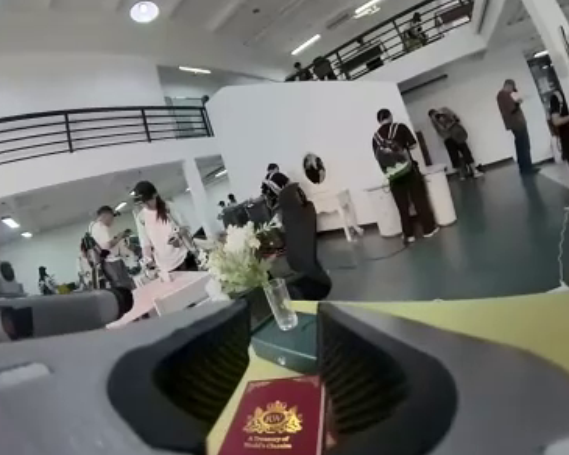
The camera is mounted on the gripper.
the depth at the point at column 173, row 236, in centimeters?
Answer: 186.4 cm.
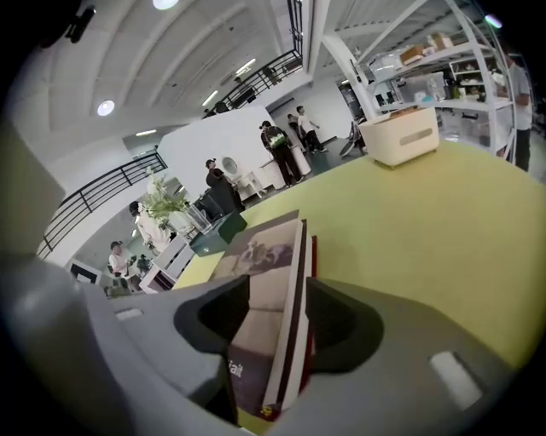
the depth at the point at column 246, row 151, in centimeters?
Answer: 320.9 cm.
